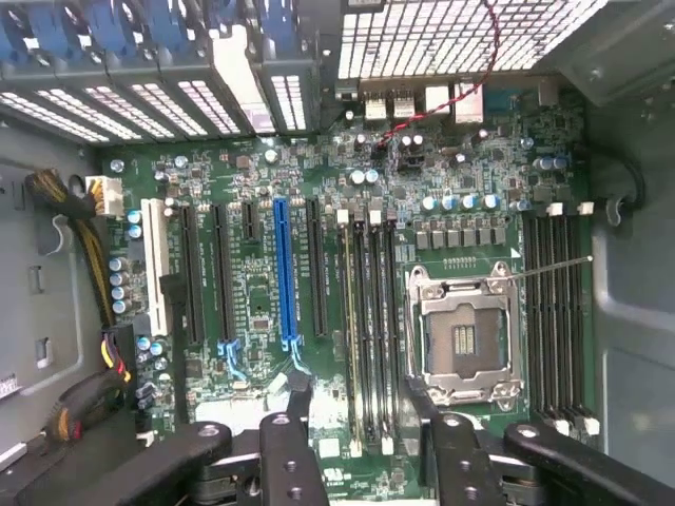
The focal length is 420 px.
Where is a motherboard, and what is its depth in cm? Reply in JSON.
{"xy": [335, 258], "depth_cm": 27.9}
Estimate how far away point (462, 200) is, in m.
0.27
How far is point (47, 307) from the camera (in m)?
0.22
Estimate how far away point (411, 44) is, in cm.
20.0
